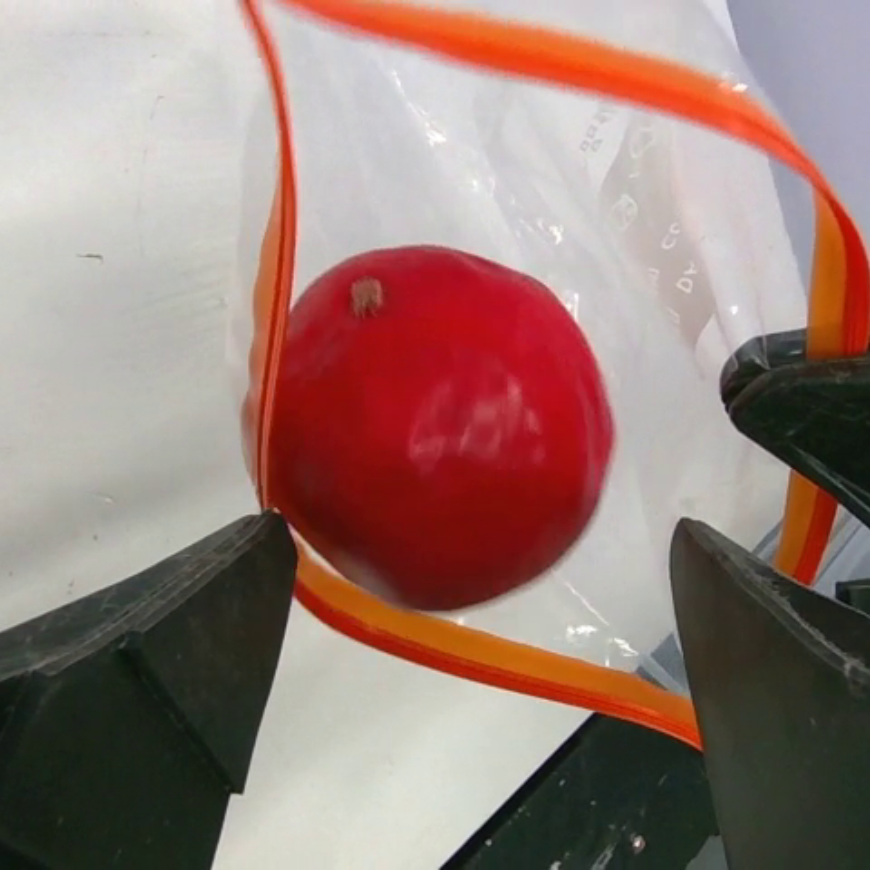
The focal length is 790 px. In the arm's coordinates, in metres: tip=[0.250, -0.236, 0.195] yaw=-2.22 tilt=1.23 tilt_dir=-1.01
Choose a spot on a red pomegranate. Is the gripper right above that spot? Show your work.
Red pomegranate: pixel (443, 435)
Spot straight below the gripper: (478, 530)
Offset right in the picture ≈ -0.011 m
Offset up in the picture ≈ 0.017 m
Picture right, in the arm's axes = (cos(yaw), sin(yaw)) = (cos(-2.22), sin(-2.22)) = (-0.605, -0.797)
Picture up, in the arm's axes = (-sin(yaw), cos(yaw)) = (0.797, -0.605)
Move = offset right × picture right + offset up × picture up = -0.011 × (-0.605, -0.797) + 0.017 × (0.797, -0.605) = (0.020, -0.002) m
New position = tip + move = (0.250, -0.236) + (0.020, -0.002) = (0.270, -0.238) m
Distance to move = √(0.020² + (-0.002)²) = 0.02010 m
Lined up (within 0.02 m)? 0.02010 ≥ 0.02, so no
